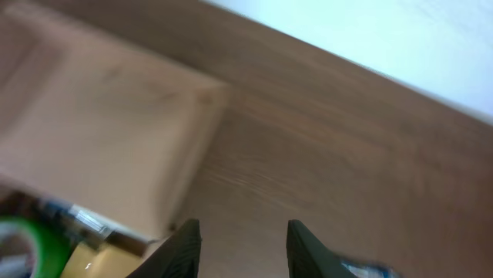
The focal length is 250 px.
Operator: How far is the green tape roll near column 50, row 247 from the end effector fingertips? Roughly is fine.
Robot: 0.27 metres.
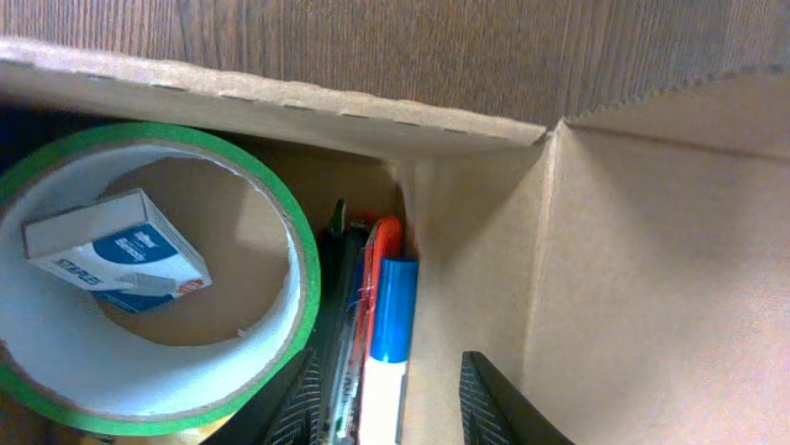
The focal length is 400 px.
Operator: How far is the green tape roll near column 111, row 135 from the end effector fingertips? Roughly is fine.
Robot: 0.09 metres.
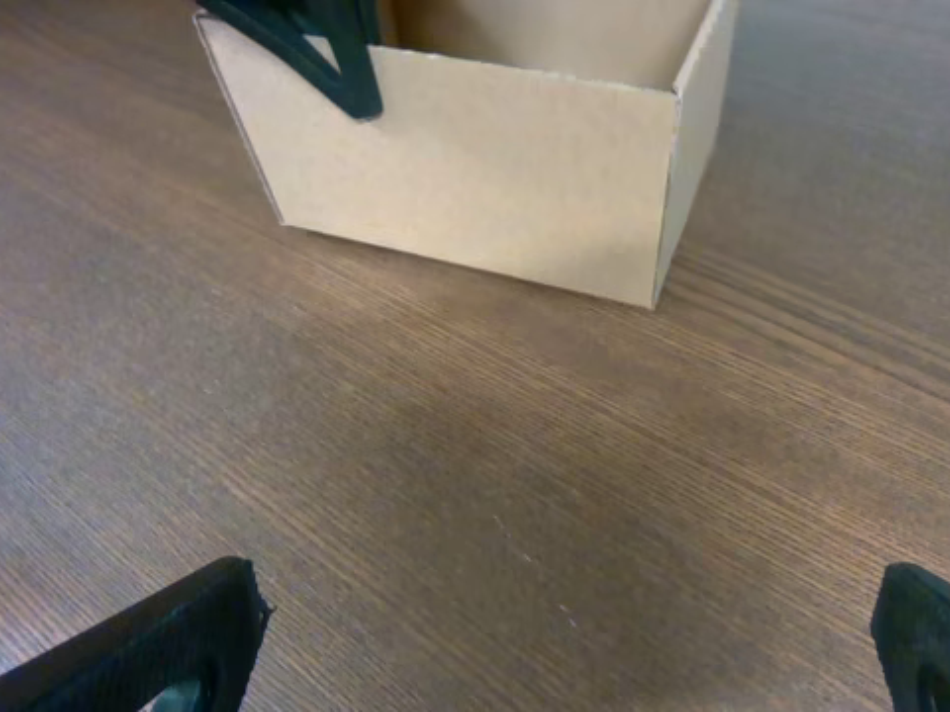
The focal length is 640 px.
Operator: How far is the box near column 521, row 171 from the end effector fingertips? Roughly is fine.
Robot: 0.19 metres.
